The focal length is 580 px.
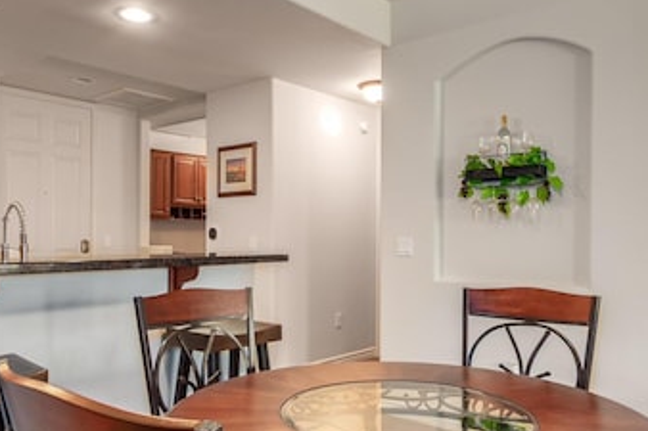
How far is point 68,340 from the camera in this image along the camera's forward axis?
222 centimetres

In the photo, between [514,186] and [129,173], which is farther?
[129,173]

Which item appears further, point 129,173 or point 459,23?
point 129,173

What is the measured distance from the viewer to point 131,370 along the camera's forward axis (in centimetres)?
243

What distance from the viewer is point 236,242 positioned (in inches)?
186

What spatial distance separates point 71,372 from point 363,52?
8.83 feet

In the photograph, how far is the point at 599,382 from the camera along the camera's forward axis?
116 inches

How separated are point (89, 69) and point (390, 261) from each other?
105 inches

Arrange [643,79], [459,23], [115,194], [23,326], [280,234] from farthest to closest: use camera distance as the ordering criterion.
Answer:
[115,194] → [280,234] → [459,23] → [643,79] → [23,326]

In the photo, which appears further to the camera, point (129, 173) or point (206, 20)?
point (129, 173)

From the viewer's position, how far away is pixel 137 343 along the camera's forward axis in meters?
2.44

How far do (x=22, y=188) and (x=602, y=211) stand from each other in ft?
14.2

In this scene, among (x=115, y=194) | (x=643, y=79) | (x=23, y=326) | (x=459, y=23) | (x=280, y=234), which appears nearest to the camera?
(x=23, y=326)

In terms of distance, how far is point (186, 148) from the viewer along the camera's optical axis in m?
7.17

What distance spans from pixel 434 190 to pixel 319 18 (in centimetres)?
121

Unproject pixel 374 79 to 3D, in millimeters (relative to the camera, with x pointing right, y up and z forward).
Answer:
(386, 1054, 4596)

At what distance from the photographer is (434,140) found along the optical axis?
11.7ft

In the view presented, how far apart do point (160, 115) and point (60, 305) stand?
3749mm

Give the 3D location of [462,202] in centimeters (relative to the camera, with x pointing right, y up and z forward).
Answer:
(81, 7, 347)

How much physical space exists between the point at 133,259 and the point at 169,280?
326mm

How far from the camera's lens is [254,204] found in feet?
15.1

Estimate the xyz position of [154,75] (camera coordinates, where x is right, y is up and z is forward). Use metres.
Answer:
(-1.31, 1.07, 4.45)

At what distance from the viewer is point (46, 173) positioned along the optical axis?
4987 millimetres
